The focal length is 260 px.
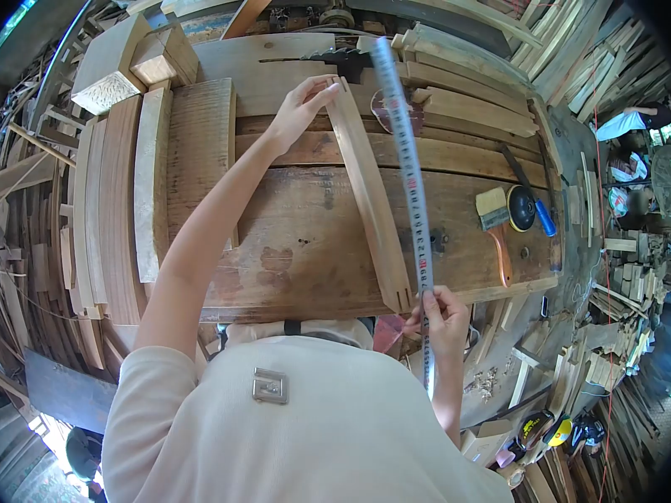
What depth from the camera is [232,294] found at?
1.195 ft

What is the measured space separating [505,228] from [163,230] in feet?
1.86

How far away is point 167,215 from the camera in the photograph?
0.982 ft

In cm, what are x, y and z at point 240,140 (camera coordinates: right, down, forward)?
(-14.4, -17.2, 35.0)

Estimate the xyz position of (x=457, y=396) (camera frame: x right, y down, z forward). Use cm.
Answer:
(16.9, 19.5, 28.3)

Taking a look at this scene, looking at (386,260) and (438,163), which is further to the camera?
(438,163)

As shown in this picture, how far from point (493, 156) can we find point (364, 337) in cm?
42.2

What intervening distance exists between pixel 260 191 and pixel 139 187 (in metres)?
0.18

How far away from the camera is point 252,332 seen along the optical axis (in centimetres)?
35.9

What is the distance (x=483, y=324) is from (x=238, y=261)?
58.79 inches

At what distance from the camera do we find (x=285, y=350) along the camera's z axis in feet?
0.69

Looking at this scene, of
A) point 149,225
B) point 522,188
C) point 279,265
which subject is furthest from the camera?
point 522,188

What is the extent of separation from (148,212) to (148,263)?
0.07 metres

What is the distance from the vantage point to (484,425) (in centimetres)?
69.3

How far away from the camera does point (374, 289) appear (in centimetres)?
39.4

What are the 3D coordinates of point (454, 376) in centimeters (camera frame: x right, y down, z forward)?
(15.7, 16.0, 28.2)

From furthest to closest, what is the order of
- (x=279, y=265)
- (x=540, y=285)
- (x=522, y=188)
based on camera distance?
(x=540, y=285), (x=522, y=188), (x=279, y=265)

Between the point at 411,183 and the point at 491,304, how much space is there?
1472mm

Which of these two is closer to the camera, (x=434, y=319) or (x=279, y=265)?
(x=434, y=319)

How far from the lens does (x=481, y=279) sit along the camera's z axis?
1.389 ft

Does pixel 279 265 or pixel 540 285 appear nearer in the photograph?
pixel 279 265

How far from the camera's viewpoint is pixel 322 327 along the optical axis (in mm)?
372

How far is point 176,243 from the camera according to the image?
23.5cm
